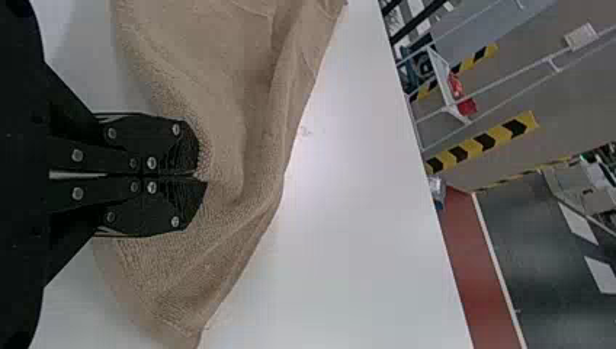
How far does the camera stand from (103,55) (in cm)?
29.8

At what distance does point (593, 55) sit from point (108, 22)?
2.270 metres

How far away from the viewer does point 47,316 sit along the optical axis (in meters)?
0.201

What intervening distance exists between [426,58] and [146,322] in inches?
113.91

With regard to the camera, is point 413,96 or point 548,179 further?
point 548,179

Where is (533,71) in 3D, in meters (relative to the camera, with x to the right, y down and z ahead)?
(1.385, -0.633, 1.957)

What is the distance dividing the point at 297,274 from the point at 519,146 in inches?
90.67

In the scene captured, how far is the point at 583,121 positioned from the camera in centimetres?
191.4

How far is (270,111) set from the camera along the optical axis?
1.180 ft

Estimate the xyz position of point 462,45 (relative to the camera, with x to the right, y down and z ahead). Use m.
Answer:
(1.151, -0.977, 2.403)

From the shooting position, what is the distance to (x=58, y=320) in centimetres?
20.3

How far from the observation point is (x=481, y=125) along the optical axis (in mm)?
2094

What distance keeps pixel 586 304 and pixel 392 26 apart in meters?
4.232

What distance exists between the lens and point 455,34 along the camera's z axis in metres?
2.445

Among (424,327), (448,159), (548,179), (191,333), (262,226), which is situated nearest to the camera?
(191,333)

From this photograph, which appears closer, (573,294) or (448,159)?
(448,159)

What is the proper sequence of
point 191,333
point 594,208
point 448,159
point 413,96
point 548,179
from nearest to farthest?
point 191,333 → point 448,159 → point 413,96 → point 548,179 → point 594,208

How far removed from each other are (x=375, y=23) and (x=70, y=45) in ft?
2.113

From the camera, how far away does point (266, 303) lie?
0.286 metres

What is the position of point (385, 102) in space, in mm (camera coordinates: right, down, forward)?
(142, -138, 615)

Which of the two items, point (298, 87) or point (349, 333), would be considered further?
point (298, 87)

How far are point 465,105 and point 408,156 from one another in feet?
5.664

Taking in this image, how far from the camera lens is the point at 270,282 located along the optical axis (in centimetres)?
29.8
